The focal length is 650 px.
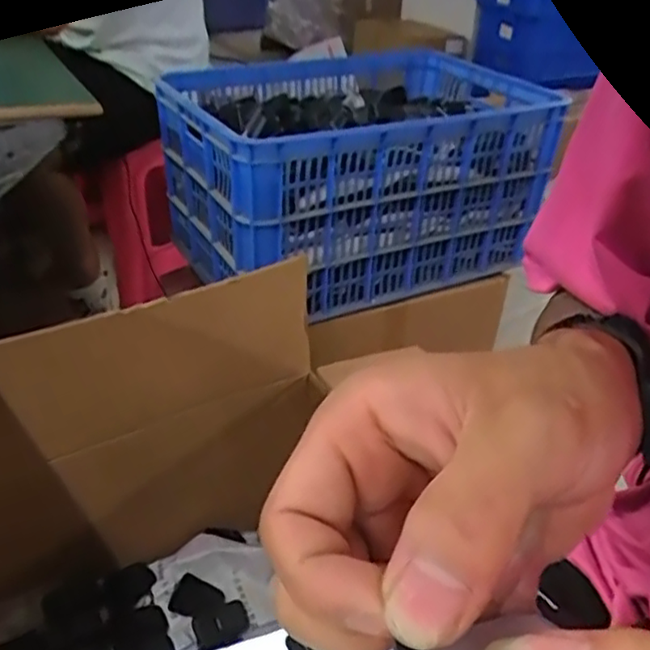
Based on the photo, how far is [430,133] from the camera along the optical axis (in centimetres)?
91.4

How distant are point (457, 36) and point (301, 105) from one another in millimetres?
1929

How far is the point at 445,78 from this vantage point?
1.25 metres

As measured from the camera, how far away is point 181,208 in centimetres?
106.1

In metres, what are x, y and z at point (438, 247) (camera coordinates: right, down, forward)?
(0.183, -0.125, 1.044)

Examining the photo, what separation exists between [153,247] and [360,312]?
75.8cm

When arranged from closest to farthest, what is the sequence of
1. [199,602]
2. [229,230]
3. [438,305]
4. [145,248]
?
[199,602], [229,230], [438,305], [145,248]

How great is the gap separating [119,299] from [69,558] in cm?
81.8

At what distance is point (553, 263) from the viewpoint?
0.37 metres

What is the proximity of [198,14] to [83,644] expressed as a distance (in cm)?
115.4

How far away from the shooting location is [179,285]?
175.5cm

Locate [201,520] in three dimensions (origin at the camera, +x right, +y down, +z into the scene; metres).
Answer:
(-0.176, 0.278, 0.922)

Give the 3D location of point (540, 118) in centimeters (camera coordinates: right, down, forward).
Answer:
(33.6, -32.2, 100.8)

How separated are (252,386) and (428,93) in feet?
2.32

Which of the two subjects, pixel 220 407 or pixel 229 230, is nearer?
pixel 220 407

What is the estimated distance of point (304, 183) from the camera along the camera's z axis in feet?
2.82

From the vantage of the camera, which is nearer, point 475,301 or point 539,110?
point 539,110

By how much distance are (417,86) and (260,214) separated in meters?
0.57

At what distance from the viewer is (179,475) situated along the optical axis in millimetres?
862

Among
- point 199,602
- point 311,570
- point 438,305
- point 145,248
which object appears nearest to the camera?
point 311,570

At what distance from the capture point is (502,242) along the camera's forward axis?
1.11m

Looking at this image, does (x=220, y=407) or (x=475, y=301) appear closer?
(x=220, y=407)

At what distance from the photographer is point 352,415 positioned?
173 millimetres
